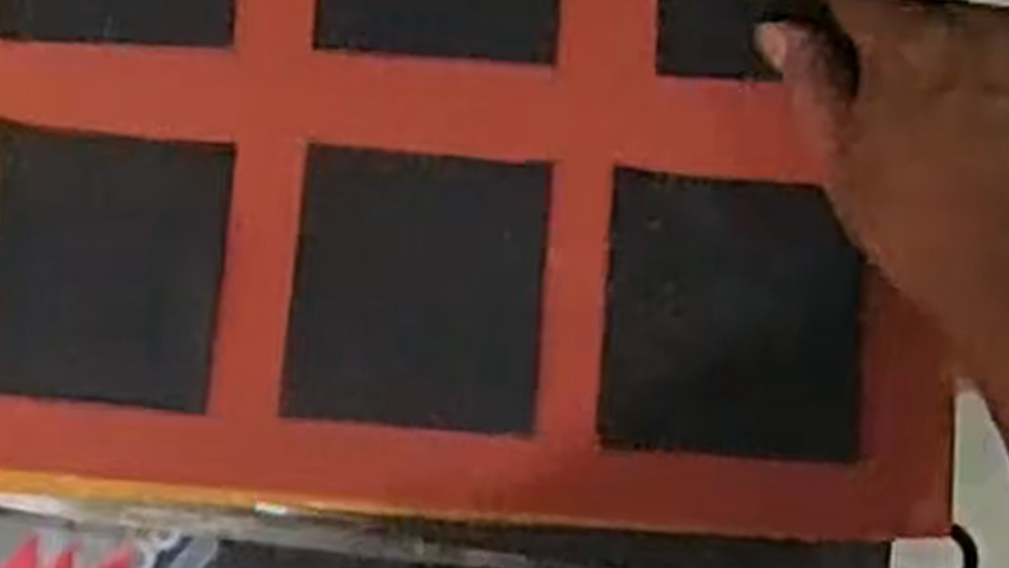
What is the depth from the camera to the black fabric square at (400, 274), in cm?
56.8
